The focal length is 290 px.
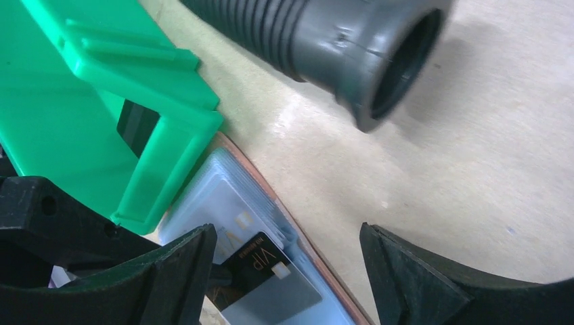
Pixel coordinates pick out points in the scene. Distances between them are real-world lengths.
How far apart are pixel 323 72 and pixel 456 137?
6.6 cm

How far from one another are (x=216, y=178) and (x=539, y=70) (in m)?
0.158

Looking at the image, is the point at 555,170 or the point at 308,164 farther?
the point at 308,164

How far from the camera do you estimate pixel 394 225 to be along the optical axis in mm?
147

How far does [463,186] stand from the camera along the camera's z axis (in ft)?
0.419

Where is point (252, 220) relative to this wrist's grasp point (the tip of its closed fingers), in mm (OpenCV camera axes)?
(-21, 5, 23)

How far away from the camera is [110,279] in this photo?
7.5cm

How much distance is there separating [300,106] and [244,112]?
41mm

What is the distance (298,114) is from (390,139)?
0.171 feet

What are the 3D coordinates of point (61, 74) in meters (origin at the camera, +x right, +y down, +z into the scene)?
(-0.201, -0.081, 0.253)

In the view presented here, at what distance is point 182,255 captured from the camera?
0.103m

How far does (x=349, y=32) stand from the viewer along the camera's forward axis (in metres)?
0.092

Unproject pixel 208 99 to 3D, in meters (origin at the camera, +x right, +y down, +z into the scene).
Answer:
(-0.052, -0.041, 0.182)

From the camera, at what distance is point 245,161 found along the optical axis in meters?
0.190

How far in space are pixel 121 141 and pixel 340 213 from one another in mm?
191

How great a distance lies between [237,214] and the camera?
0.176 metres

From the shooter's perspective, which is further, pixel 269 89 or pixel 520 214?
pixel 269 89

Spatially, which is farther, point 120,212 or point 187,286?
point 120,212

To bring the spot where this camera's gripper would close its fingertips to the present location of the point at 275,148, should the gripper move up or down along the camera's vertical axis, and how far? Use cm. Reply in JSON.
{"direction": "up", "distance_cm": 3.7}

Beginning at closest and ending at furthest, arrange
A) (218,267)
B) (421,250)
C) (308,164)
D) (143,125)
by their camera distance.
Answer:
(421,250) → (308,164) → (218,267) → (143,125)

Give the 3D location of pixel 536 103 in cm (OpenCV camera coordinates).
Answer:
(9.2, -2.4, 10.9)

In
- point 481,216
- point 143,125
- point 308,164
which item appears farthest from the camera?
point 143,125

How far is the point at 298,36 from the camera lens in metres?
0.104

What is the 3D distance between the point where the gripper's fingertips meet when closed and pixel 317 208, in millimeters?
27

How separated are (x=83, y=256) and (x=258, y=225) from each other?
0.084 meters

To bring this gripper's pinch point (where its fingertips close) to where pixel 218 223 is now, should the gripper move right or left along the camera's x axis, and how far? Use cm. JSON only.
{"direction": "left", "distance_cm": 4.5}

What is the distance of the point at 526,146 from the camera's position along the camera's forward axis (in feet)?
0.371
